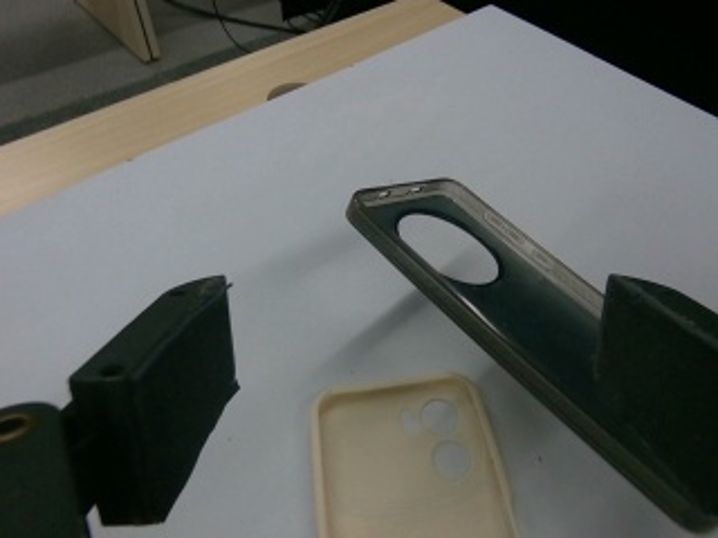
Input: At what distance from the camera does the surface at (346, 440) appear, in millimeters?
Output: Approximately 228 mm.
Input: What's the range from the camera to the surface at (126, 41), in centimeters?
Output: Depth: 157.2 cm.
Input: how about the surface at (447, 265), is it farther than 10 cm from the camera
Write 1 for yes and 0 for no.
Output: 1
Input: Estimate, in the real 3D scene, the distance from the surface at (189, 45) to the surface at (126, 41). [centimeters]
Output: Around 18.9 cm, point to point.
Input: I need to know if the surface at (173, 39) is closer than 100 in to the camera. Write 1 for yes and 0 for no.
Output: 1
